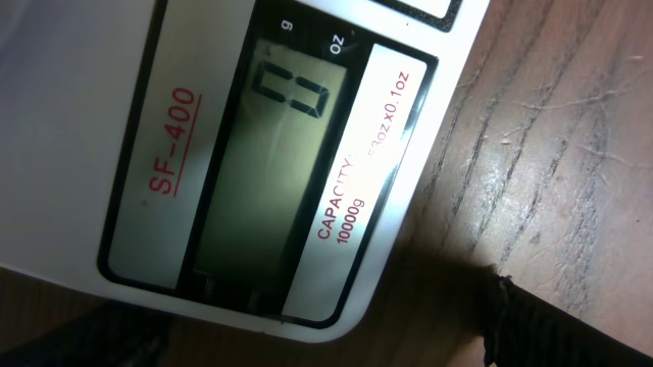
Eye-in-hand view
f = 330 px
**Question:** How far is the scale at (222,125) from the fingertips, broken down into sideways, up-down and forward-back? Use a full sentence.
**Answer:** The hand-frame displacement from the fingertips to the scale at (222,125) is 21 millimeters left, 53 millimeters up and 4 millimeters back.

